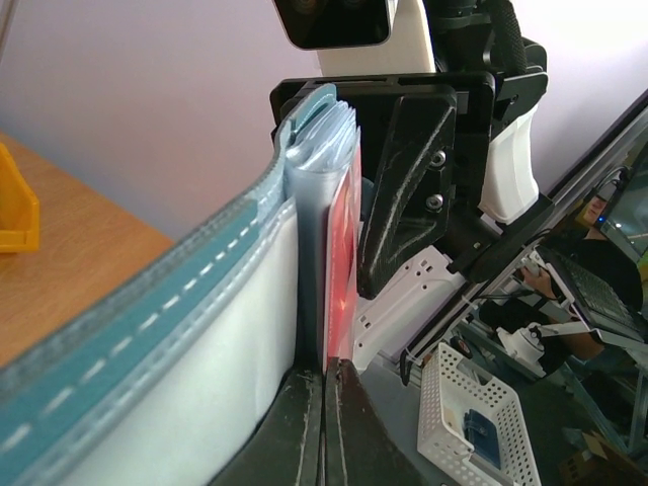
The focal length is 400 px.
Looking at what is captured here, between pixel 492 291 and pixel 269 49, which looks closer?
pixel 269 49

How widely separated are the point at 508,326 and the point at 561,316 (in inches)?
23.53

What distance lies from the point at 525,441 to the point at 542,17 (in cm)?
76.0

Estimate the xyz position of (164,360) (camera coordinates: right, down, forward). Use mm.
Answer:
(-20, 16, 51)

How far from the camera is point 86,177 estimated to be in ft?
2.575

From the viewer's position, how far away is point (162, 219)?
0.805 m

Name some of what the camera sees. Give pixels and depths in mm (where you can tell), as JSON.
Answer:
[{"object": "holder", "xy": [173, 305], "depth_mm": 52}, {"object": "red card", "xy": [341, 233]}]

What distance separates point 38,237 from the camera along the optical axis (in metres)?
0.533

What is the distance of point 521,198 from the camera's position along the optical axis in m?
0.414

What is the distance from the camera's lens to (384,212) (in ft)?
0.435

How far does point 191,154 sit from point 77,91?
0.770 ft

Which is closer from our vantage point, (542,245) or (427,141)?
(427,141)

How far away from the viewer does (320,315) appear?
0.294ft

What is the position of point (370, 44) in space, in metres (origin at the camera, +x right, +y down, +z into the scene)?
(0.020, -0.078, 0.157)

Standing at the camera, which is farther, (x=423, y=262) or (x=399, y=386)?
(x=399, y=386)

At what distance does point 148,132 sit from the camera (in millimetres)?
745

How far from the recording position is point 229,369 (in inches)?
2.51

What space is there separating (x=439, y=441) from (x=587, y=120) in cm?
61.1
